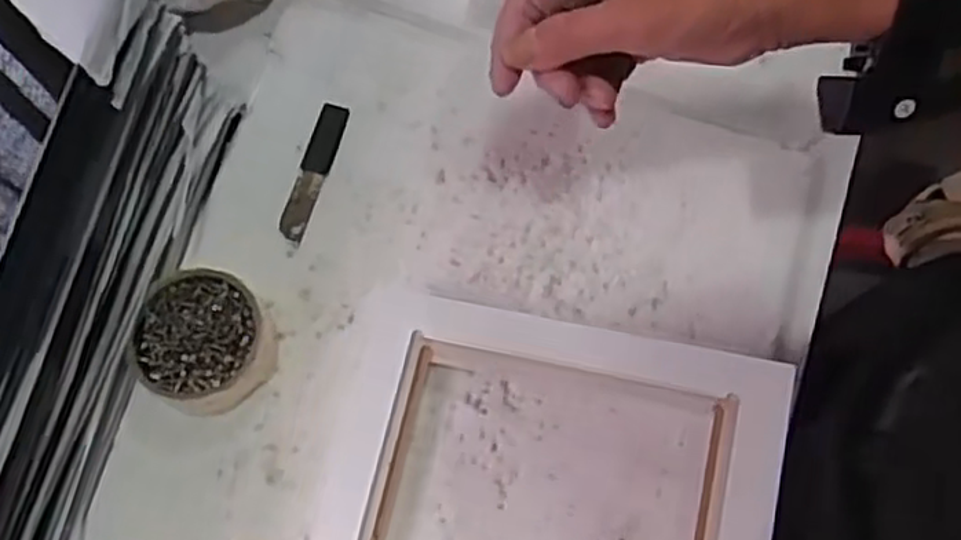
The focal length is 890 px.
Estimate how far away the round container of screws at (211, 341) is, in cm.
56.4
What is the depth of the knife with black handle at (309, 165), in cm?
61.1
